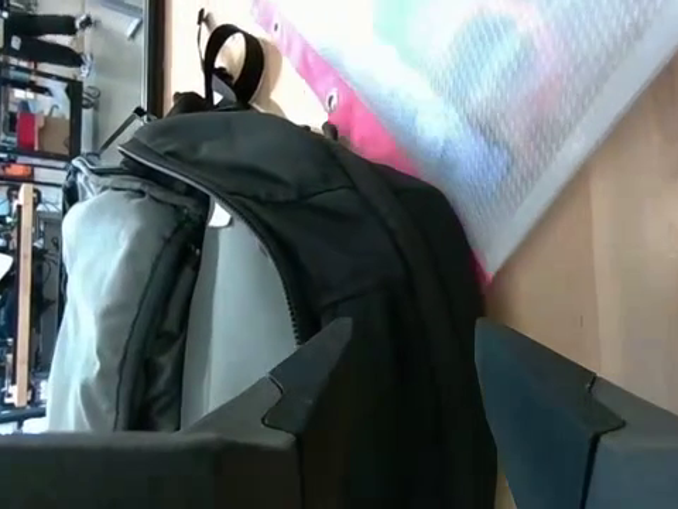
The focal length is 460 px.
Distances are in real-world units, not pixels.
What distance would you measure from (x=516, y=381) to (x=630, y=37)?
167 millimetres

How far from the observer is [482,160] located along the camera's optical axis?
0.23 metres

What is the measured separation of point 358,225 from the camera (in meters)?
0.20

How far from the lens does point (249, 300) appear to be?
0.24m

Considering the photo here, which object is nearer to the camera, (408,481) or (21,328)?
(408,481)

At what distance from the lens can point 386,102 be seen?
28.5 centimetres

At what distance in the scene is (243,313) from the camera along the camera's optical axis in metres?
0.25

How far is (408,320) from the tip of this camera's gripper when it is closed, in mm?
85

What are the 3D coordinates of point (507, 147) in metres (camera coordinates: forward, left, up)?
(0.215, -0.082, 0.052)

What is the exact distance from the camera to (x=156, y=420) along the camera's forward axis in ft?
1.14

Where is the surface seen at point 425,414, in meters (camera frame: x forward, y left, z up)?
(0.190, -0.037, -0.068)

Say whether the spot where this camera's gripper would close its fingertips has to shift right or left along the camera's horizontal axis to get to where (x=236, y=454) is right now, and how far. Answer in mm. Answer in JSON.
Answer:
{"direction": "left", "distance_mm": 27}

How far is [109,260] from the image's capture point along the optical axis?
0.34 metres

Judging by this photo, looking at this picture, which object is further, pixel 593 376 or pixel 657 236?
pixel 657 236

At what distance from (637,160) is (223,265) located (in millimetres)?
216

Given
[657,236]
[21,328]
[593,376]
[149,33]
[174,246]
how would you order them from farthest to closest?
[21,328] → [149,33] → [174,246] → [657,236] → [593,376]

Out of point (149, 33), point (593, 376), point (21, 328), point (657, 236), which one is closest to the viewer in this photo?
point (593, 376)

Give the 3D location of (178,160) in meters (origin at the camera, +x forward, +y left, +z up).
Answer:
(0.267, 0.090, 0.053)

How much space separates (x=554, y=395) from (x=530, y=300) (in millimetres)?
153

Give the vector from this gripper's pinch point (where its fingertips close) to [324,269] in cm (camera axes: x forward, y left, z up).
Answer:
(9.0, 2.5, 1.4)

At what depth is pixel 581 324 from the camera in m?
0.19

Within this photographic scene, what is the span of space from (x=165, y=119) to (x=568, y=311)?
264 millimetres

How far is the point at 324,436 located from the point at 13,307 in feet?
11.59

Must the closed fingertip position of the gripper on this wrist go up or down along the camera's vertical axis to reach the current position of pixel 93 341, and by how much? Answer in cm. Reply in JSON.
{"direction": "down", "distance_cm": 4.2}

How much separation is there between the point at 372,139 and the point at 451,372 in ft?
0.54

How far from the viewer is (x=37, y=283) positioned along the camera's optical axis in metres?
3.02

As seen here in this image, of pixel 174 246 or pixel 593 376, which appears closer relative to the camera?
pixel 593 376
